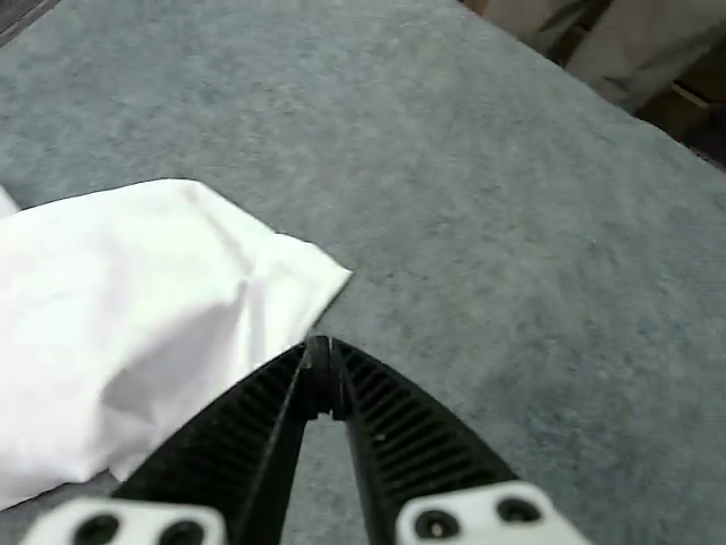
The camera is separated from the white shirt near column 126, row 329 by 29cm.
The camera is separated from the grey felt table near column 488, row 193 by 31cm.
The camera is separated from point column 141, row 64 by 35cm.
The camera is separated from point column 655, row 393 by 28cm.
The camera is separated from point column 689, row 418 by 28cm.
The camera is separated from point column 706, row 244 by 31cm.
